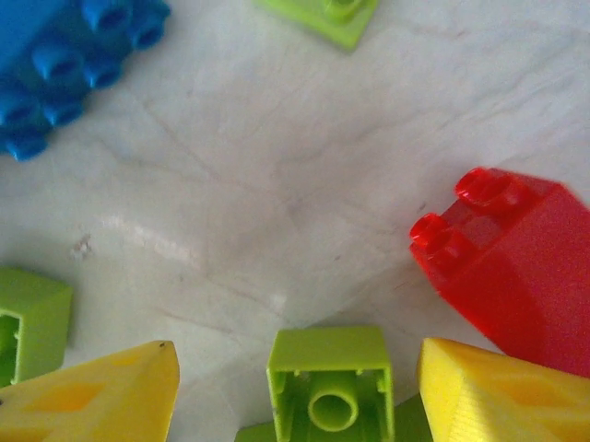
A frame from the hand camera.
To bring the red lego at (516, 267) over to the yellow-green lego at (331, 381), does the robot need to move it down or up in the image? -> down
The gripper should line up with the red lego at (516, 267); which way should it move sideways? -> right
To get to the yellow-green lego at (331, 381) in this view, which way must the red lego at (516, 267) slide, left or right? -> left
